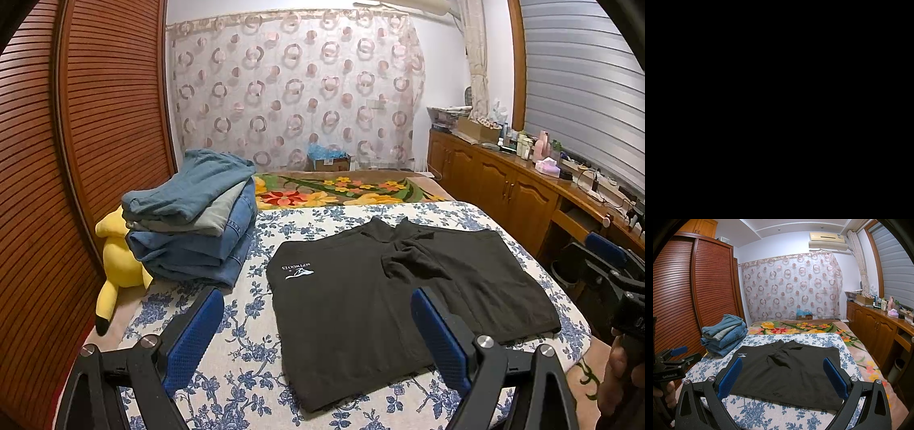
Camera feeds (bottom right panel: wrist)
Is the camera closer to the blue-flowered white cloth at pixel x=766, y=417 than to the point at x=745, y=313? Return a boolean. true
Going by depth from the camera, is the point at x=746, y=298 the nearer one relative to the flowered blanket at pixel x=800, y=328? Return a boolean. false
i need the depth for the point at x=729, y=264 It's about 1.08 meters away.
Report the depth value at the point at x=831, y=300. Around 1.81 meters.
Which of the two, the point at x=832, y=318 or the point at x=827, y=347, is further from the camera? The point at x=832, y=318 lies farther out.
